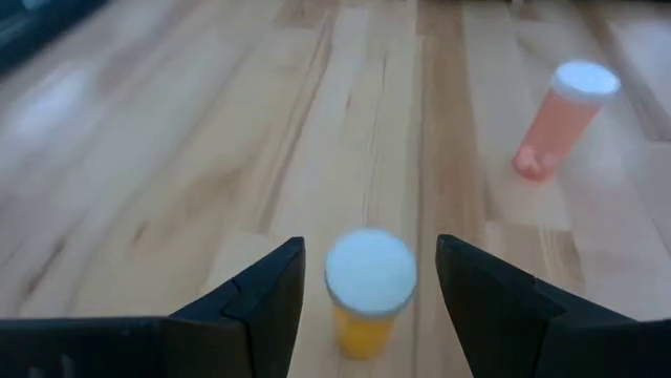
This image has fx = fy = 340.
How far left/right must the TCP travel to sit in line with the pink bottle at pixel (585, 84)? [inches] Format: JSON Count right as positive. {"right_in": 4.0}
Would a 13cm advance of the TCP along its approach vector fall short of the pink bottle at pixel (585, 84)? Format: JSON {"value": false}
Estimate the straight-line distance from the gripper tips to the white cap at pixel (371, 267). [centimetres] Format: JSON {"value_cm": 1.3}
